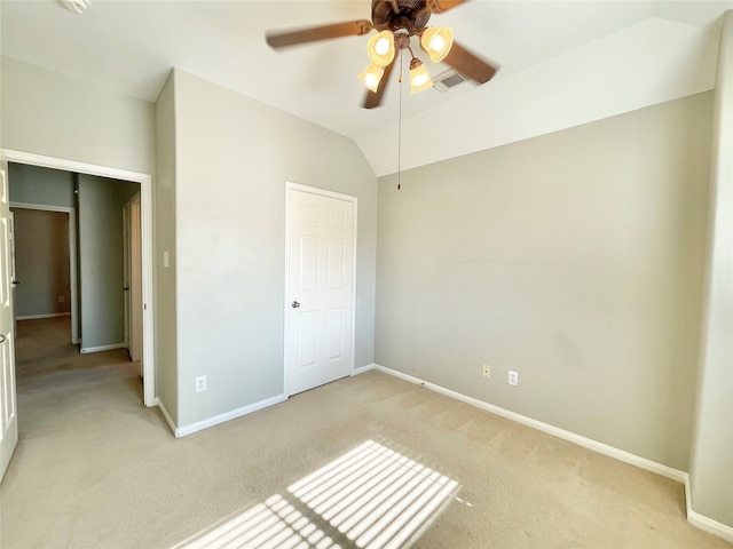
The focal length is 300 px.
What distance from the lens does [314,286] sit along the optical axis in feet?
10.4

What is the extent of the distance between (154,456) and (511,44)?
356 centimetres

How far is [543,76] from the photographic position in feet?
6.95

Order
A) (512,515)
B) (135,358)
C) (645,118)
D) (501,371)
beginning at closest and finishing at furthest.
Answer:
1. (512,515)
2. (645,118)
3. (501,371)
4. (135,358)

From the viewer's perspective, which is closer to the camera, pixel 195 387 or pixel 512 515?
pixel 512 515

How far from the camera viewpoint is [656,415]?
2.01m

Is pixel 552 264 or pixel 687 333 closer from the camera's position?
pixel 687 333

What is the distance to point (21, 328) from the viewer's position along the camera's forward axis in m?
5.52

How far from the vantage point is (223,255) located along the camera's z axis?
249cm

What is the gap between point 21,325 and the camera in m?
5.82

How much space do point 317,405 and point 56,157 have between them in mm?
2852

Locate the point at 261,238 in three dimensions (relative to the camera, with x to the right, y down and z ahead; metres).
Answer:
(-0.94, -0.32, 2.71)

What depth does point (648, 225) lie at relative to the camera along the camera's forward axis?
6.61 feet

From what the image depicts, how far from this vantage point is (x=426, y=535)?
150cm

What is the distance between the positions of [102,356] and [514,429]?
16.5 ft

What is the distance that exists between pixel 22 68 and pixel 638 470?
16.5ft

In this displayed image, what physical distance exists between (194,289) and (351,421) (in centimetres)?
167

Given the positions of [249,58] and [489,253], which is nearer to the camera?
[249,58]

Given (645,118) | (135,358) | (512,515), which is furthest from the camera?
(135,358)

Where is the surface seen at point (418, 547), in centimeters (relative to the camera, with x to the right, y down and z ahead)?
(25, 130, 144)

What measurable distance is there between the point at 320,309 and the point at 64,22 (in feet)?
8.81

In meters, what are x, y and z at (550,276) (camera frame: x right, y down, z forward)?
(1.48, 0.01, 2.43)

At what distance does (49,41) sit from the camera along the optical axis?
1920 mm
